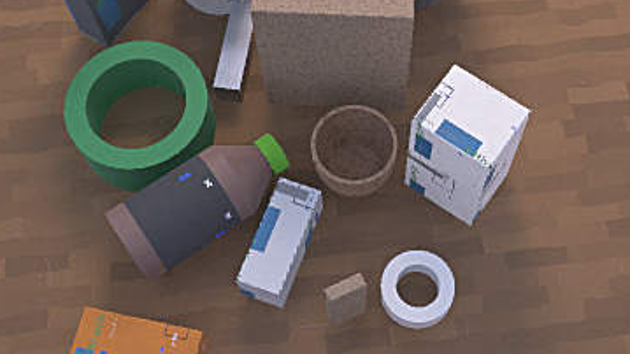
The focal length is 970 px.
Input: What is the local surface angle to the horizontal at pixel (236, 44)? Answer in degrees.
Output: approx. 0 deg
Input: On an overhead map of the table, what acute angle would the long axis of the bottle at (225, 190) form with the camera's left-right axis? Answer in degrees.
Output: approx. 35 deg
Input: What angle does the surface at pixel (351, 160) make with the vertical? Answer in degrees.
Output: approx. 90 deg
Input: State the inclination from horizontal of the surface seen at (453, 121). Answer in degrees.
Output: approx. 0 deg
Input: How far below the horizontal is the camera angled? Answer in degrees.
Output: approx. 68 deg
